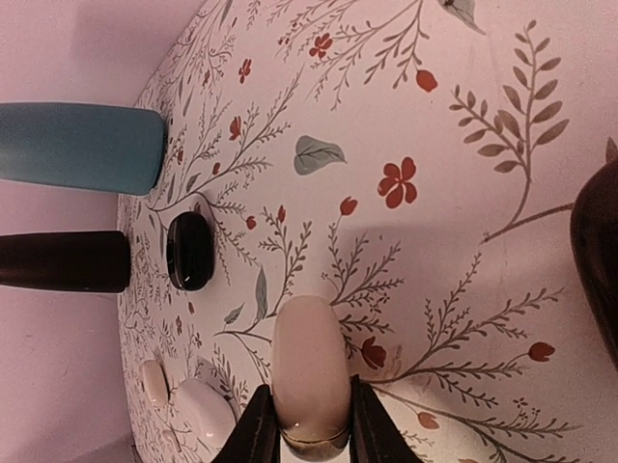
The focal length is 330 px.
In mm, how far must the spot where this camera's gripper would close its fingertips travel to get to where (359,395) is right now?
18

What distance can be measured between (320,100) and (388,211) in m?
0.062

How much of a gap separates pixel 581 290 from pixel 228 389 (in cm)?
19.9

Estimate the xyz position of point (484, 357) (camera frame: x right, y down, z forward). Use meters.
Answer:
(0.050, 0.036, 0.080)

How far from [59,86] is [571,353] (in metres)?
0.651

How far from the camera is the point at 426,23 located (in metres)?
0.096

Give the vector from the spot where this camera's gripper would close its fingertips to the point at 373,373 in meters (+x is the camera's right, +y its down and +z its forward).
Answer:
(0.021, 0.000, 0.016)

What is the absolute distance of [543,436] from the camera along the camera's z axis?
0.204ft

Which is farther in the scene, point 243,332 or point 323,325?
point 243,332

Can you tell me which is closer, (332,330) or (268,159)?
(332,330)

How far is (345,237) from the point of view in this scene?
124 millimetres

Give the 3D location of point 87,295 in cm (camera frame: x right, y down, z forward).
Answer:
(-46.7, 13.8, 57.2)

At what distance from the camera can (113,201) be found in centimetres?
62.3

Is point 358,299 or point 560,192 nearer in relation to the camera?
point 560,192

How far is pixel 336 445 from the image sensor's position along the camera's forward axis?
0.259 feet

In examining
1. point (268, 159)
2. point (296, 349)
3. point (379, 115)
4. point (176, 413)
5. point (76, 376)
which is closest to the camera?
point (296, 349)

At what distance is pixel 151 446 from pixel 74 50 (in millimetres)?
599

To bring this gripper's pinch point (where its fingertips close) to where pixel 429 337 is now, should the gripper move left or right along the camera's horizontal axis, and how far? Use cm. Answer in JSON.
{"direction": "right", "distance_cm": 3.6}

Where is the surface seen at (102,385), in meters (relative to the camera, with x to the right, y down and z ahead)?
(-0.450, 0.338, 0.562)

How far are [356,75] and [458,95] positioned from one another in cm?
4.6

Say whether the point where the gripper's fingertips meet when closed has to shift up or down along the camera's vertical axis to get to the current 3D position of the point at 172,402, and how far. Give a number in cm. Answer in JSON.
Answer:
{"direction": "down", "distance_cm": 12.9}

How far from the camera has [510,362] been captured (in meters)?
0.074

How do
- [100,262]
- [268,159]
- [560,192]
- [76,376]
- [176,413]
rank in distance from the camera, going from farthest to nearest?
[76,376]
[100,262]
[176,413]
[268,159]
[560,192]

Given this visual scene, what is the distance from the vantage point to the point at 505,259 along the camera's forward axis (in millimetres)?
78

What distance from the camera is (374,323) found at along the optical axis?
0.111 m

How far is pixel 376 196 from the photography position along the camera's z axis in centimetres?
11.3

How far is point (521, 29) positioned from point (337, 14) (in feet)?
0.287
